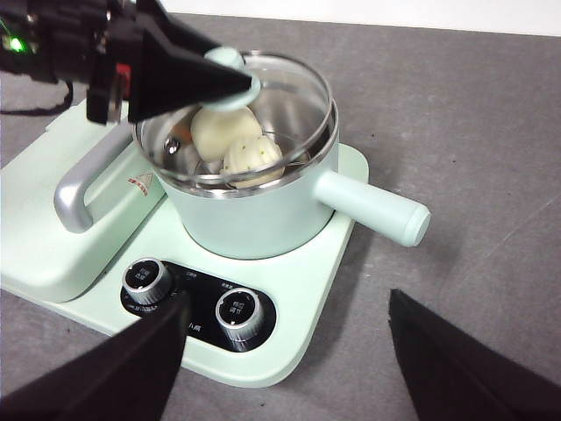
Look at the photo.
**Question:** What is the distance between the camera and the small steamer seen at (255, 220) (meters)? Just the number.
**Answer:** 0.299

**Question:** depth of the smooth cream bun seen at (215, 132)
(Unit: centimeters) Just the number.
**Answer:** 35.1

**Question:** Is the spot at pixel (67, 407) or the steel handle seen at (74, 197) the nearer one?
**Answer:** spot at pixel (67, 407)

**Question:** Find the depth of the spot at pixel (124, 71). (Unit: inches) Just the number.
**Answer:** 9.6

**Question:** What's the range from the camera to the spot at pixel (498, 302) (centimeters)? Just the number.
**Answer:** 34.7

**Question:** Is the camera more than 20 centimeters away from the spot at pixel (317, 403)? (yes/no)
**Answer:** Yes.

